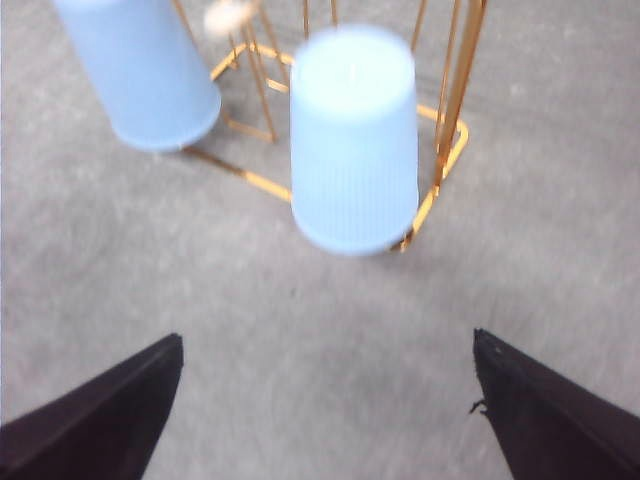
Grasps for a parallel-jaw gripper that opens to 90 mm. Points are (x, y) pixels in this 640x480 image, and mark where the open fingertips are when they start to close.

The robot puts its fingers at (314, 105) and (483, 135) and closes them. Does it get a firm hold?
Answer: No

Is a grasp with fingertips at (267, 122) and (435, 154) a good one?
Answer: Yes

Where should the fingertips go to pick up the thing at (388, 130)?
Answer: [[270, 133], [436, 127]]

